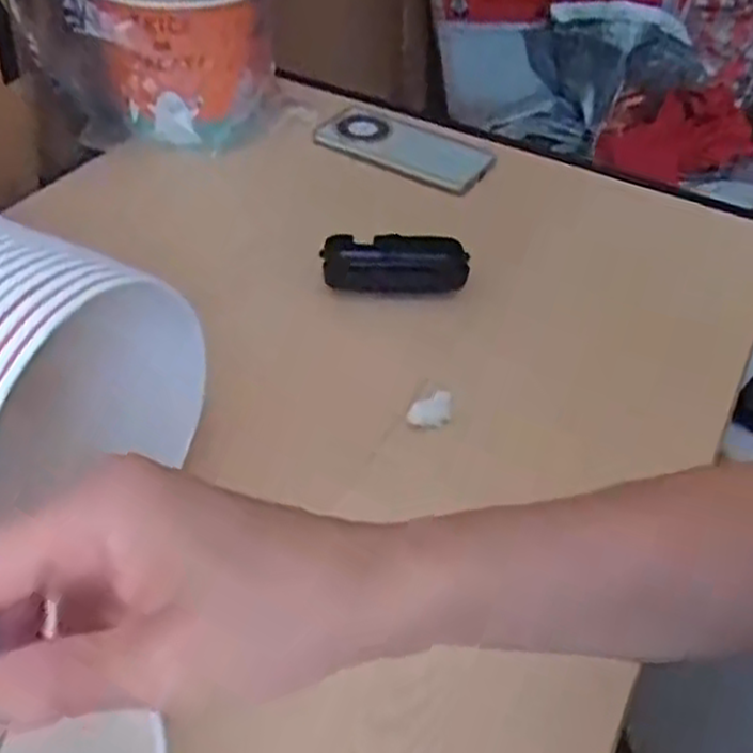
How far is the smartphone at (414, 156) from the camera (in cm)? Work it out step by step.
Edge pixels: (326, 121), (482, 178)
Real span across the line of sight ≈ 15.8 cm
Span in the image = √((482 - 326)² + (178 - 121)²) = 166 px
Focal length ≈ 850 px
Distance from the camera = focal length × real span / span in the image = 850 × 15.8 / 166 = 80.9 cm
